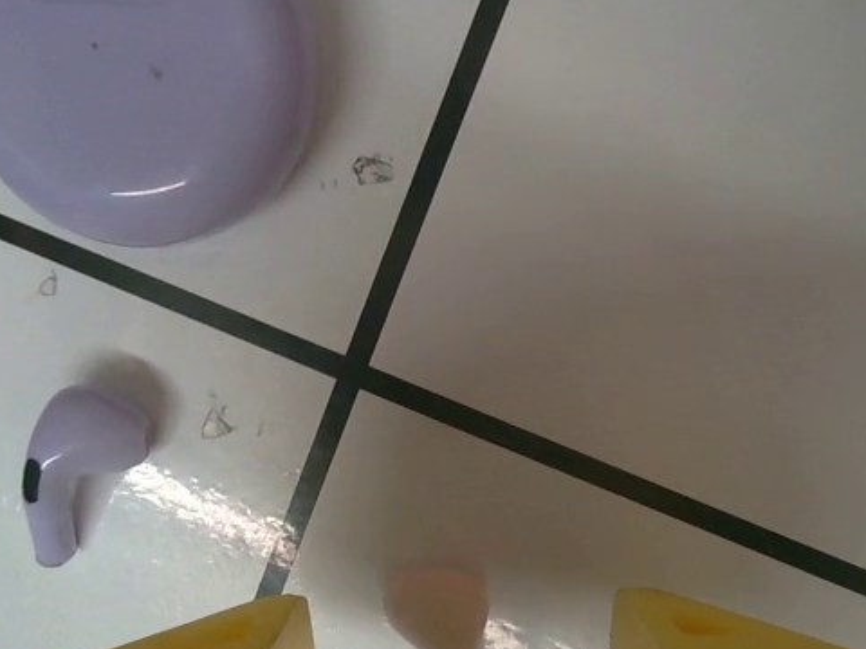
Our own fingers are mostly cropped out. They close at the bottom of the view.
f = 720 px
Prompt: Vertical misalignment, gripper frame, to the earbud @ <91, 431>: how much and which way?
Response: up: 0.014 meters

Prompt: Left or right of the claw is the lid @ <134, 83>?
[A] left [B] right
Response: [A]

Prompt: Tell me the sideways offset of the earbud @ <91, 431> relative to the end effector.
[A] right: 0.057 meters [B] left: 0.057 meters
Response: [B]

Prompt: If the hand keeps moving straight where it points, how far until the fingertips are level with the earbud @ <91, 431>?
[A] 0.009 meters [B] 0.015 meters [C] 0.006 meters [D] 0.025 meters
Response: [D]

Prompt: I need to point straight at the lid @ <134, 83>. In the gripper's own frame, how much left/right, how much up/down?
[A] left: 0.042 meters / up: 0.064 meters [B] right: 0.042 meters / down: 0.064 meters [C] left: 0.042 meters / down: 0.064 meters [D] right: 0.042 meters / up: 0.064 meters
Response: [A]

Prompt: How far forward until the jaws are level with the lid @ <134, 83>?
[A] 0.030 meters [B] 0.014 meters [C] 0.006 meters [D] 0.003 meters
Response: [A]

